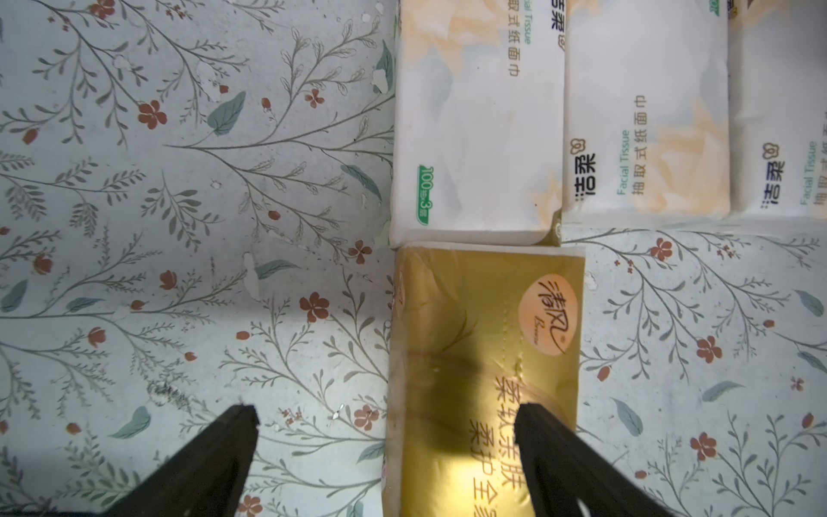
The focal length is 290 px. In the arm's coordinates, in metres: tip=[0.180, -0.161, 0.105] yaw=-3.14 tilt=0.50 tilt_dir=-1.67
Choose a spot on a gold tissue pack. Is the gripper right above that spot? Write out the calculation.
Gold tissue pack: pixel (486, 304)
Where the gripper would land: (385, 340)
Error right in the picture: about 0.040 m
Error up in the picture: about 0.032 m
Picture right, in the arm's axes = (cos(yaw), sin(yaw)) = (cos(-3.14), sin(-3.14)) = (-1.000, -0.002)
Picture up, in the arm's axes = (-sin(yaw), cos(yaw)) = (0.002, -1.000)
Move = error right * picture right + error up * picture up = 0.040 * (-1.000, -0.002) + 0.032 * (0.002, -1.000) = (-0.040, -0.032) m
Target = tip + move = (0.180, -0.161) + (-0.040, -0.032) = (0.140, -0.193) m
Length of the move = sqrt((-0.040)^2 + (-0.032)^2) = 0.051 m
Lined up (within 0.02 m)? 0.051 >= 0.02, so no
